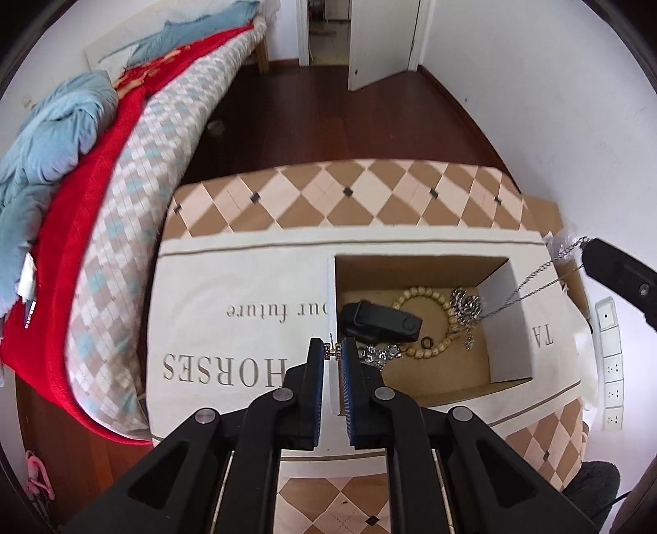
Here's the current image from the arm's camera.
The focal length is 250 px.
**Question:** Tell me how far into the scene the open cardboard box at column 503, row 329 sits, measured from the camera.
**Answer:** ~21.2 centimeters.

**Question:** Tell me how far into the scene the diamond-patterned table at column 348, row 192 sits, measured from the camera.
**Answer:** ~31.5 centimeters.

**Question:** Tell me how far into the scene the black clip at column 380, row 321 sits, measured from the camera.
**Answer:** ~19.9 centimeters.

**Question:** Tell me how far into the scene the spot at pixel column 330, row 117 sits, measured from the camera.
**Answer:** ~110.2 centimeters.

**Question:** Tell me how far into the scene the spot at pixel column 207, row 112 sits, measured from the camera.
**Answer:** ~49.4 centimeters.

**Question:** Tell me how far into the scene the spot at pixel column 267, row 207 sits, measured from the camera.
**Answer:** ~30.5 centimeters.

